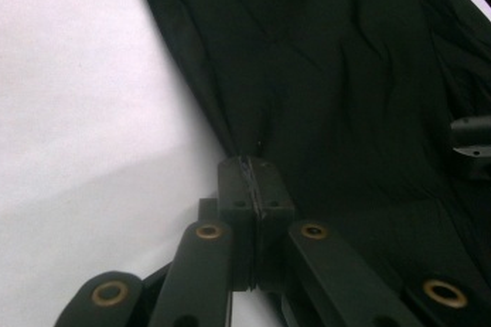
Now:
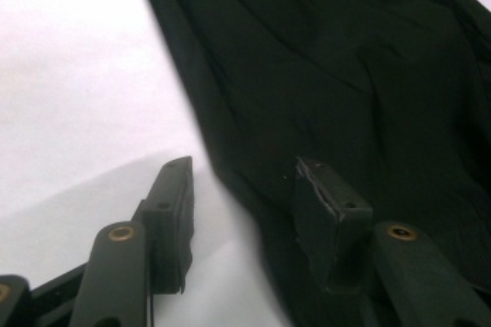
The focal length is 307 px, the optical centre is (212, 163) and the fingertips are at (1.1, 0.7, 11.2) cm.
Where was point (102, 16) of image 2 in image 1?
out of view
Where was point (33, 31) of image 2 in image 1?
[23, 3]
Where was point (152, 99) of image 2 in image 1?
[143, 75]
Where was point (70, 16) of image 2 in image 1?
out of view
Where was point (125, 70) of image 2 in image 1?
[116, 46]
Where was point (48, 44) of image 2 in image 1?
[39, 17]
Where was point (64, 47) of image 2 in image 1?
[54, 20]
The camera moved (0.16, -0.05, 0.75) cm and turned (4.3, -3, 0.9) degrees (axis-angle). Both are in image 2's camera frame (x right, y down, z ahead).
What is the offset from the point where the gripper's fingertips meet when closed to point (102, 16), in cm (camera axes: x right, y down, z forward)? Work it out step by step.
Same point in image 1: out of view, so can't triangulate
Depth by eye ≈ 13.0 cm
Right of the camera = (x - centre x) × depth / focal length = (102 - 212) × 13.0 / 307 = -4.7 cm
Down from the camera = (y - centre y) × depth / focal length = (16 - 163) × 13.0 / 307 = -6.2 cm
Offset = (right, down, depth) - fingertips = (-4.7, -6.2, 13.0) - (1.1, 0.7, 11.2) = (-5.8, -6.9, 1.8) cm
Would closing now pinch that exact spot? no
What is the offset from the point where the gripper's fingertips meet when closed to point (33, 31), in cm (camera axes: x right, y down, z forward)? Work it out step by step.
Same point in image 1: (23, 3)
Lens distortion: small
Without the rotation = (23, 3) rotated by (-4.3, 3, -0.9) degrees = (48, 38)
Disparity in x = 48 - 33 = 15 px
Pixels from centre = 48 - 212 = -164 px
Depth = (focal length × move right - pixels from centre × move ahead) / disparity = (307 × 0.16 - (-164) × 0.75) / 15 = (49.12 - (-123)) / 15 = 172.12 / 15 = 11.5 cm
Right of the camera = (x - centre x) × depth / focal length = (33 - 212) × 11.5 / 307 = -6.7 cm
Down from the camera = (y - centre y) × depth / focal length = (31 - 163) × 11.5 / 307 = -4.9 cm
Offset = (right, down, depth) - fingertips = (-6.7, -4.9, 11.5) - (1.1, 0.7, 11.2) = (-7.8, -5.6, 0.3) cm
Would closing now pinch that exact spot? no
